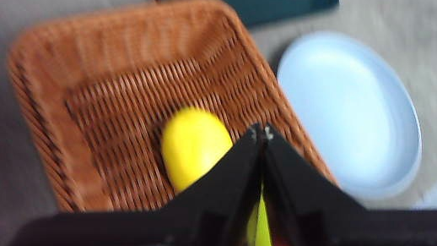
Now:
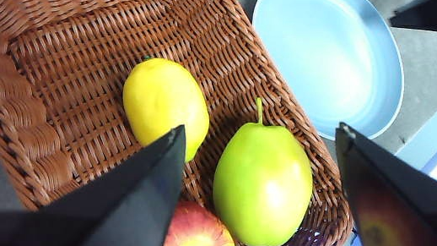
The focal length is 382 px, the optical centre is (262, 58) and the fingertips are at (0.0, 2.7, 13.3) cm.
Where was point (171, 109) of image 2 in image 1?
[204, 156]
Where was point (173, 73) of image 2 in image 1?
[207, 122]
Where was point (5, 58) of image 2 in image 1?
[61, 107]
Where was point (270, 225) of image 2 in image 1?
out of view
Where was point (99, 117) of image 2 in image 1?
[138, 161]
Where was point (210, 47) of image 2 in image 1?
[238, 101]
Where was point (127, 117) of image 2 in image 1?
[164, 162]
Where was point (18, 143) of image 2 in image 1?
[73, 181]
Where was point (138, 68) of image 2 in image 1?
[177, 118]
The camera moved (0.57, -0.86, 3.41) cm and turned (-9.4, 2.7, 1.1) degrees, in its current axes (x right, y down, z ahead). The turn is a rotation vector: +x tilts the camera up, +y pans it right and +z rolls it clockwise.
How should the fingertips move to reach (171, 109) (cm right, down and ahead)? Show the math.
In image 1: (204, 156)
Lens distortion: small
Corrected for the turn = (204, 156) rotated by (9.4, -2.7, -1.1) degrees = (189, 93)
Disparity in x = 189 - 171 = 18 px
Pixels from centre = 189 - 262 = -73 px
Depth = (focal length * move right - pixels from centre * move ahead) / disparity = (382 * 0.57 - (-73) * 3.41) / 18 = (217.74 - (-248.93)) / 18 = 466.67 / 18 = 25.9 cm
Right of the camera = (x - centre x) * depth / focal length = (171 - 262) * 25.9 / 382 = -6.2 cm
Down from the camera = (y - centre y) * depth / focal length = (109 - 58) * 25.9 / 382 = 3.5 cm
From the fingertips = (right, down, depth) - fingertips = (-6.2, 3.5, 25.9) - (0.0, 2.7, 13.3) = (-6.2, 0.8, 12.6) cm
Would the fingertips close on that exact spot? no
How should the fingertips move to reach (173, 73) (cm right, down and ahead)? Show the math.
In image 1: (207, 122)
Lens distortion: small
Corrected for the turn = (207, 122) rotated by (9.4, -2.7, -1.1) degrees = (190, 60)
Disparity in x = 190 - 173 = 17 px
Pixels from centre = 190 - 262 = -72 px
Depth = (focal length * move right - pixels from centre * move ahead) / disparity = (382 * 0.57 - (-72) * 3.41) / 17 = (217.74 - (-245.52)) / 17 = 463.26 / 17 = 27.3 cm
Right of the camera = (x - centre x) * depth / focal length = (173 - 262) * 27.3 / 382 = -6.4 cm
Down from the camera = (y - centre y) * depth / focal length = (73 - 58) * 27.3 / 382 = 1.1 cm
From the fingertips = (right, down, depth) - fingertips = (-6.4, 1.1, 27.3) - (0.0, 2.7, 13.3) = (-6.4, -1.6, 14.0) cm
Would the fingertips close on that exact spot? no
